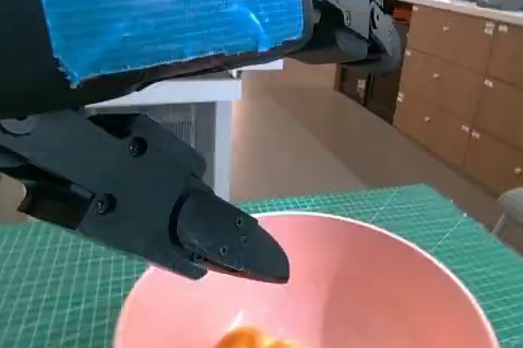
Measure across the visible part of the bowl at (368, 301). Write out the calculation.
Actual size ~ 19.4 cm
Edges: (128, 295), (471, 295)
Size in pixels = 471 - 128 = 343 px
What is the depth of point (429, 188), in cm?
58.5
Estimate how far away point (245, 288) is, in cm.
29.0
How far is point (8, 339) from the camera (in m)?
0.299
